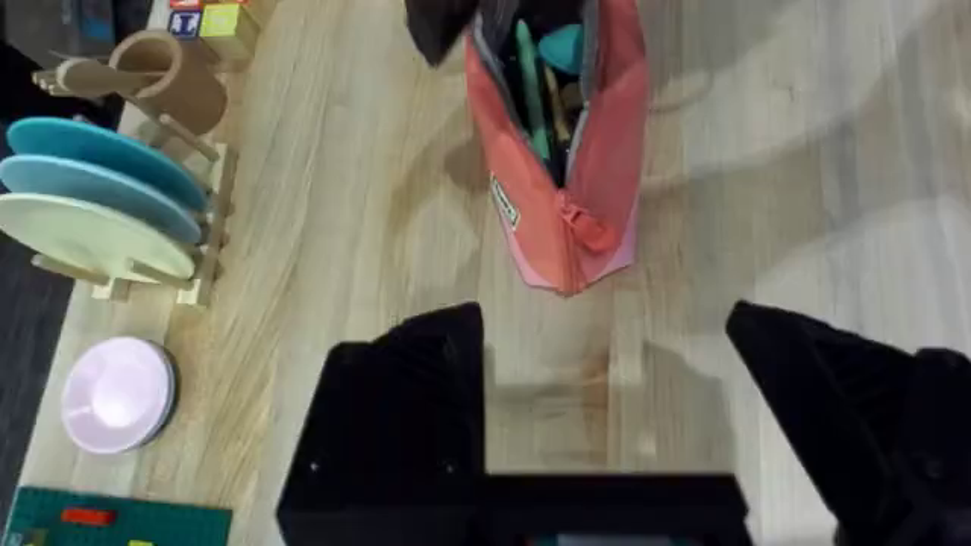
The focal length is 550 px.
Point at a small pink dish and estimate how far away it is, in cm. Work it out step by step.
Location: (105, 398)
Opposite edges: (118, 337), (118, 452)
Size in pixels = 452 - 337 = 115 px
Actual size ≈ 7.9 cm
Distance from the camera = focal length · actual size / size in pixels = 550 · 7.9 / 115 = 37.8 cm
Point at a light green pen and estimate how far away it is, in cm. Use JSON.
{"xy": [528, 84], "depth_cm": 37.6}
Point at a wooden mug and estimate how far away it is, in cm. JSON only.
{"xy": [161, 76], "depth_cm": 40.6}
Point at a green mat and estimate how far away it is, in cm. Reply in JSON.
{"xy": [167, 524], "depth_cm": 36.8}
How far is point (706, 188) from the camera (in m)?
0.38
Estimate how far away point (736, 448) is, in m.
0.34
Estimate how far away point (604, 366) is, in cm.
36.2
